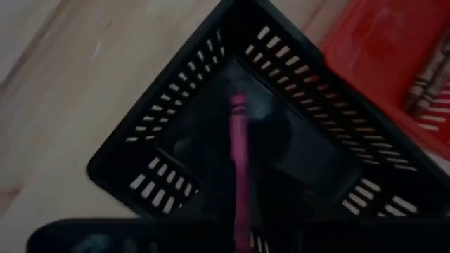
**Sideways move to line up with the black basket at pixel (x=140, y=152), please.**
Just about 6.1 centimetres left.

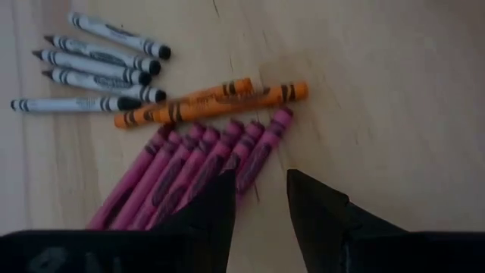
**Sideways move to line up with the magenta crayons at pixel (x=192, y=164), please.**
Just about 3.7 centimetres left.

